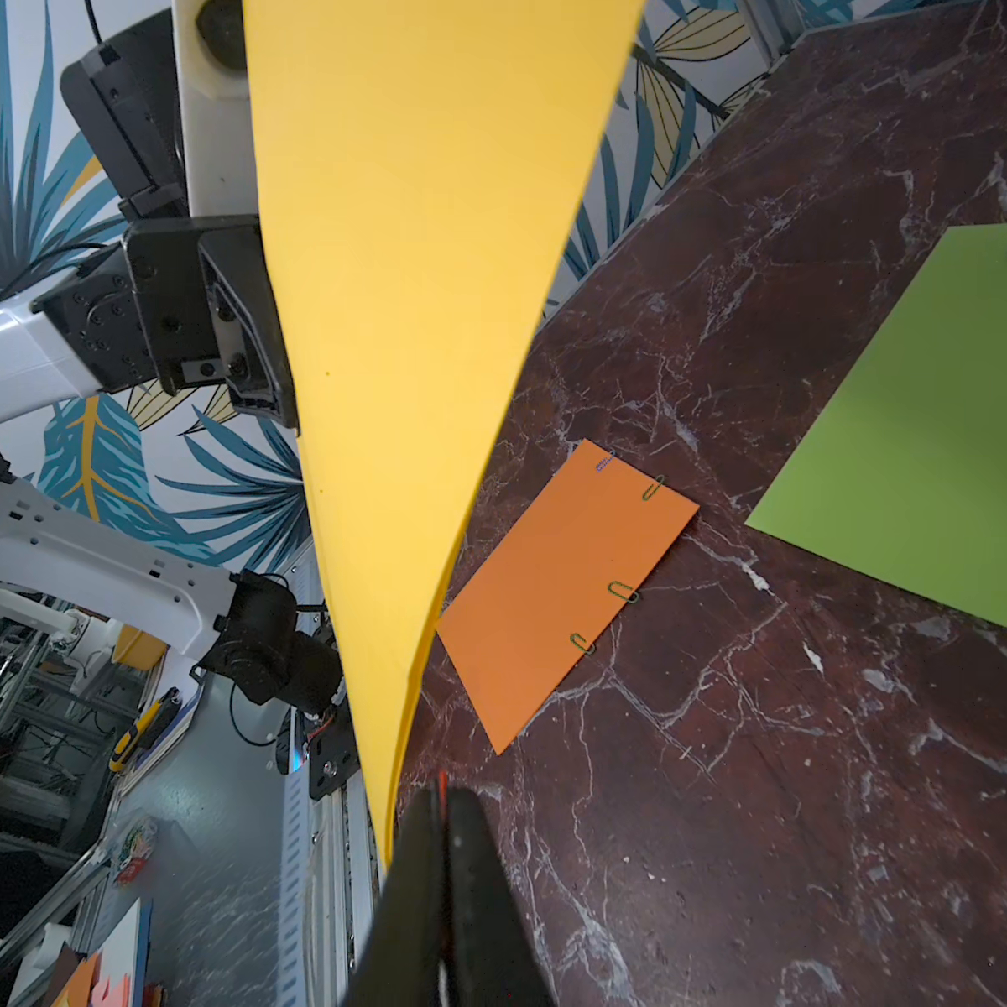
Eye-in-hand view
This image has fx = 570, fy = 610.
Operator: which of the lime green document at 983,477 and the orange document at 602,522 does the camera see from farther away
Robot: It would be the orange document.
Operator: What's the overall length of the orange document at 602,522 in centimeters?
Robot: close to 20.9 centimetres
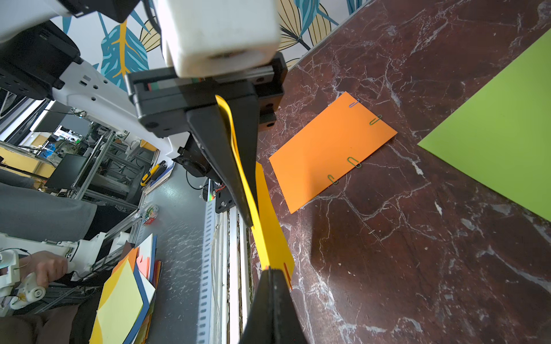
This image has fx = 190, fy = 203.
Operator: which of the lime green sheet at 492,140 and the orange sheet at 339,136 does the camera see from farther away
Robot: It would be the orange sheet.
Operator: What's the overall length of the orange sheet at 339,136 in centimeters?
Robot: close to 21.0 centimetres
